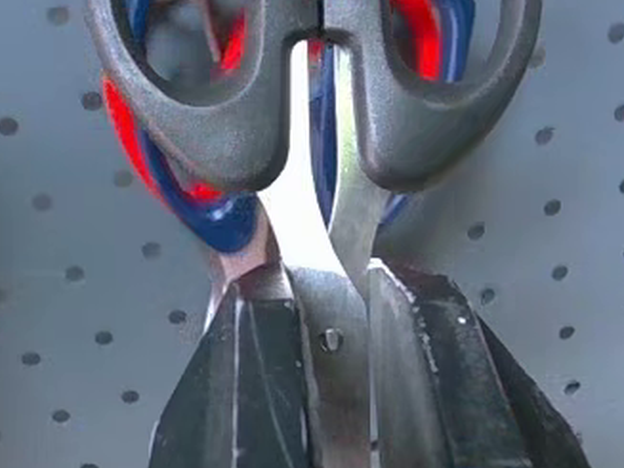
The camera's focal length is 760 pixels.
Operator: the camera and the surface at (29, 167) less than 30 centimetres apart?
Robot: yes
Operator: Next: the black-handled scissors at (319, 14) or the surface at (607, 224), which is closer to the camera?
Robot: the black-handled scissors at (319, 14)
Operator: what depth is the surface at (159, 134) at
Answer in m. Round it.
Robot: 0.09 metres
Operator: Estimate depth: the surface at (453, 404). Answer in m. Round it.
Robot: 0.07 metres
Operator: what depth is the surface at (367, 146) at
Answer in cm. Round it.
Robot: 9 centimetres
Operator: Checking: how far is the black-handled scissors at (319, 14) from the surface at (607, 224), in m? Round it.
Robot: 0.18 metres
